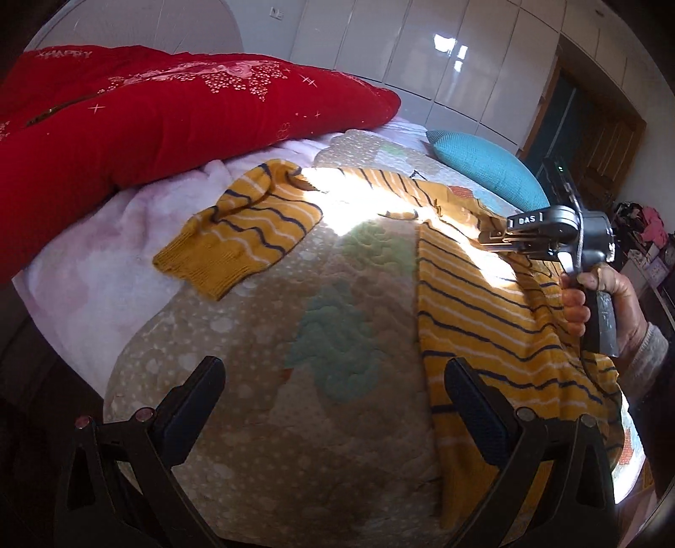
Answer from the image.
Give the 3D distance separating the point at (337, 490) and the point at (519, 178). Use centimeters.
80.1 centimeters.
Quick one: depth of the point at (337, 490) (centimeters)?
10.6 centimeters.
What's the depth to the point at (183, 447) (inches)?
2.4 inches.
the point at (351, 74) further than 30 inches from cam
Yep.
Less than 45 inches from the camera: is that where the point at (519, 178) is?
Yep.
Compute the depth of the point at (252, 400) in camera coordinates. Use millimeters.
125 millimeters.
